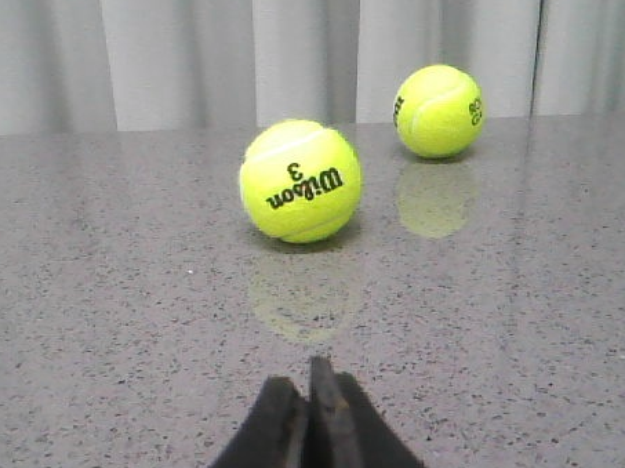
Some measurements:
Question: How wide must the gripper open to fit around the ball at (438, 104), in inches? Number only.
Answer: 2.6

